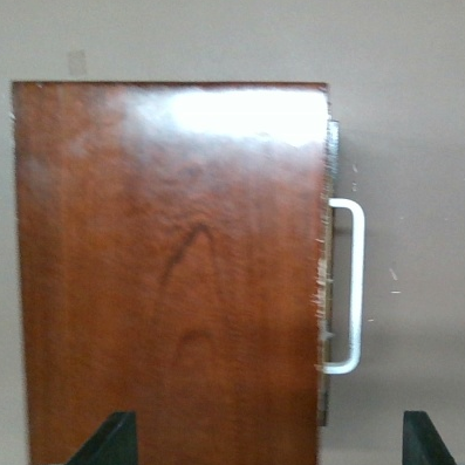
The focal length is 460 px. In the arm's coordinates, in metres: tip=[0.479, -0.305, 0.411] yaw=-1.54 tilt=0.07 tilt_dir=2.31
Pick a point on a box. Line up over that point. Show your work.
Box: pixel (172, 282)
Where the gripper would land: (300, 292)
Offset right in the picture ~ -0.105 m
Offset up in the picture ~ 0.009 m
Picture right, in the arm's axes = (cos(yaw), sin(yaw)) = (cos(-1.54), sin(-1.54)) = (0.031, -1.000)
Picture up, in the arm's axes = (-sin(yaw), cos(yaw)) = (1.000, 0.031)
Move = offset right * picture right + offset up * picture up = -0.105 * (0.031, -1.000) + 0.009 * (1.000, 0.031) = (0.006, 0.105) m
New position = tip + move = (0.479, -0.305) + (0.006, 0.105) = (0.485, -0.200) m
Distance to move = sqrt(0.006**2 + 0.105**2) = 0.105 m
Lined up already (within 0.02 m)? 0.105 >= 0.02, so no
